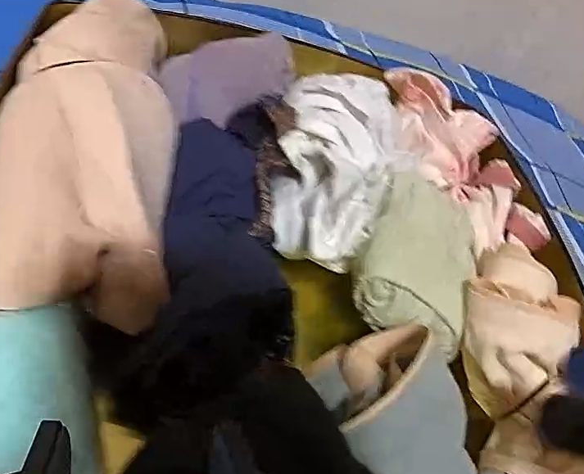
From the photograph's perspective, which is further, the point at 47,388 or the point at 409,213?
the point at 409,213

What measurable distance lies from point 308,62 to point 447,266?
134mm

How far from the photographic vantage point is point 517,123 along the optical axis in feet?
1.52

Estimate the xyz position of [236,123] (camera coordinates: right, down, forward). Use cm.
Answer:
(-2.1, -4.6, 20.1)

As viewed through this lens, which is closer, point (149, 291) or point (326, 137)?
point (149, 291)

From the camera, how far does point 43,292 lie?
0.13 metres

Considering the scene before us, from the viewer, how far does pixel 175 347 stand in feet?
0.44

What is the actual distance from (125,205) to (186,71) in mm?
99

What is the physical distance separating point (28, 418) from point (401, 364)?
11.2 centimetres

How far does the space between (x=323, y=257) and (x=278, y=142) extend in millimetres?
47

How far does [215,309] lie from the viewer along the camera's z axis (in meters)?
0.14

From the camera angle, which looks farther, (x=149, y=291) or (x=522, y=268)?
(x=522, y=268)

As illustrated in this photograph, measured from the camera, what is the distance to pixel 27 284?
0.421 feet

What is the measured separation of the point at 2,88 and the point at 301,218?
123 mm

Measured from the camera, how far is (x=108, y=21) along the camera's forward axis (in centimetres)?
19.8

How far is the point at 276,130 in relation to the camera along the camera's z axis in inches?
7.78

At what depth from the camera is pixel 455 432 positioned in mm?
145

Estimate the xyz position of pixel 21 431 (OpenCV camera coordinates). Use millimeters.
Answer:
(-67, 49, 107)

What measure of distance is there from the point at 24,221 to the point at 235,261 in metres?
0.07

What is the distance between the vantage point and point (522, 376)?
175 millimetres

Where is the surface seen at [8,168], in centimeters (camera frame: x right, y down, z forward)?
(-8.7, -2.4, 14.0)
